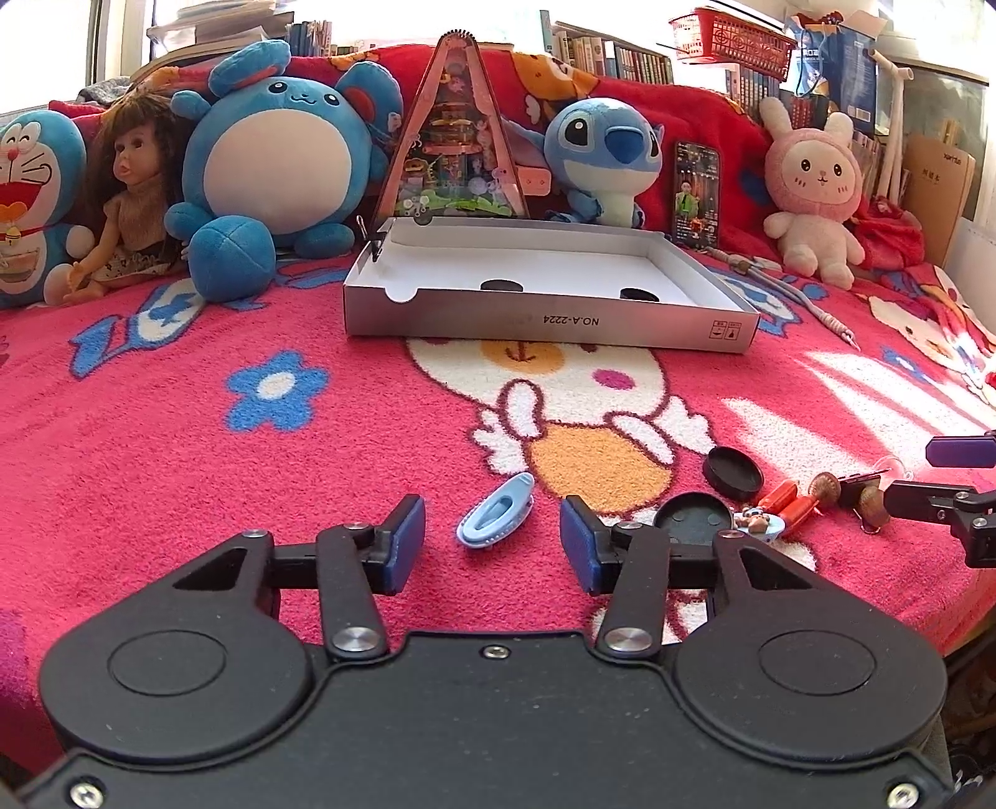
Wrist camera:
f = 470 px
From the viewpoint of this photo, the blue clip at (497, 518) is 17.2 centimeters away.
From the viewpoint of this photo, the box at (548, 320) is 29.5 centimeters away.
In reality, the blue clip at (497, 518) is 1.7 centimeters wide.
